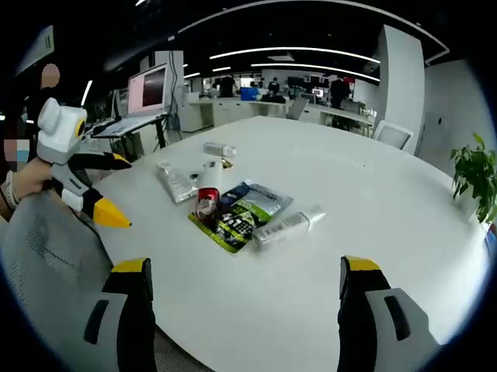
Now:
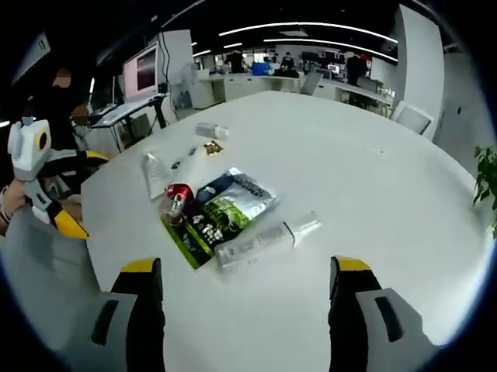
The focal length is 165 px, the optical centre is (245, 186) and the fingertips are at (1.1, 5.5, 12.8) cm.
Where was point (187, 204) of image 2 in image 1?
[216, 205]
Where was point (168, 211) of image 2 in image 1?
[201, 210]
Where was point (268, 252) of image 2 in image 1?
[293, 232]
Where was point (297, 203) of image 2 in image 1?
[305, 202]
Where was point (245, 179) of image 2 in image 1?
[258, 187]
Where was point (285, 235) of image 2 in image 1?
[303, 220]
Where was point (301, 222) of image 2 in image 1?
[312, 211]
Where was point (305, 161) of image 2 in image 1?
[304, 174]
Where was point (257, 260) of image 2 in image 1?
[285, 238]
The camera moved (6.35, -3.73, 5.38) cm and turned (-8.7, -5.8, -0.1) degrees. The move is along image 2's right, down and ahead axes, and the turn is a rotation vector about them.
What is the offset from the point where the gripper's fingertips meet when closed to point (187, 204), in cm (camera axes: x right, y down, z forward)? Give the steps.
Same point in image 1: (216, 205)
Lens distortion: small
Corrected for the turn = (216, 205) rotated by (8.7, 5.8, 0.1) degrees = (233, 180)
Shift in x = 233 − 187 = 46 px
Pixels from centre = 233 − 245 = -12 px
Depth = (focal length × move right − pixels from centre × move ahead) / shift = (165 × 6.35 − (-12) × 5.38) / 46 = (1047.75 − (-64.56)) / 46 = 1112.31 / 46 = 24.2 cm
Right of the camera ≈ -8.8 cm
Down from the camera ≈ 2.7 cm
From the fingertips = (right, down, depth) − fingertips = (-8.8, 2.7, 24.2) − (1.1, 5.5, 12.8) = (-9.9, -2.8, 11.4) cm
Between the fingers? no
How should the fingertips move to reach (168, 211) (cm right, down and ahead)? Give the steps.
Same point in image 1: (201, 210)
Lens distortion: too large to triangulate
Estimated depth ≈ 20.7 cm
Right of the camera ≈ -10.4 cm
Down from the camera ≈ 3.4 cm
From the fingertips = (right, down, depth) − fingertips = (-10.4, 3.4, 20.7) − (1.1, 5.5, 12.8) = (-11.5, -2.1, 7.9) cm
Between the fingers? no
